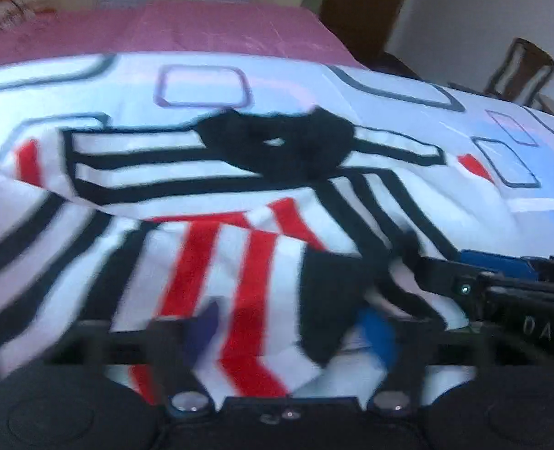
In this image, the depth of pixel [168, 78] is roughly 14 in.
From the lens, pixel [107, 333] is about 3 in away.
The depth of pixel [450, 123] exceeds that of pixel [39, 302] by 12 in.
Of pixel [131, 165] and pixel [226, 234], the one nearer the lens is pixel [226, 234].
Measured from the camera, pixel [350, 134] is 13 in away.
